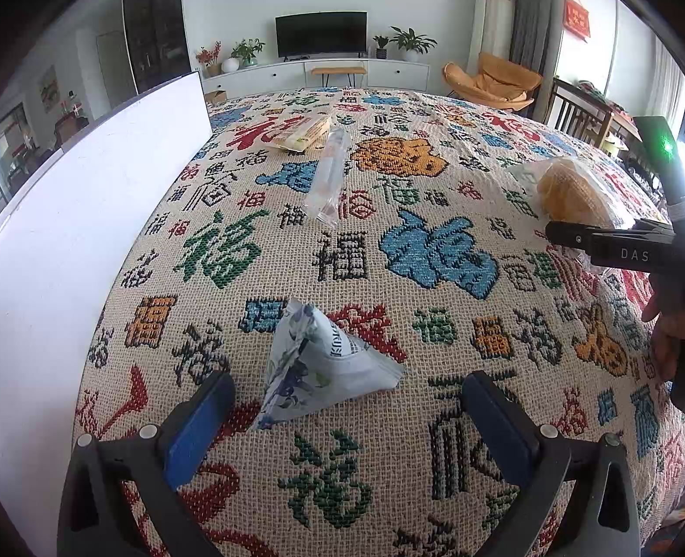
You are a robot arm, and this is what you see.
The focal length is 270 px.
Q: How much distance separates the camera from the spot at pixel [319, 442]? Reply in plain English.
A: The camera sees the spot at pixel [319, 442] at a depth of 0.091 m.
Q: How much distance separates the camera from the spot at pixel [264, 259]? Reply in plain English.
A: The camera sees the spot at pixel [264, 259] at a depth of 0.150 m.
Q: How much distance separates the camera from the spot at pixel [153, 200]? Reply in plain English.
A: The camera sees the spot at pixel [153, 200] at a depth of 0.191 m.
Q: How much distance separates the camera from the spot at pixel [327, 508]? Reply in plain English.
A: The camera sees the spot at pixel [327, 508] at a depth of 0.074 m.
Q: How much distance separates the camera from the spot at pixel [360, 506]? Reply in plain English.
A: The camera sees the spot at pixel [360, 506] at a depth of 0.074 m.
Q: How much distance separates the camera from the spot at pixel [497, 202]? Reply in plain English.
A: The camera sees the spot at pixel [497, 202] at a depth of 0.189 m.
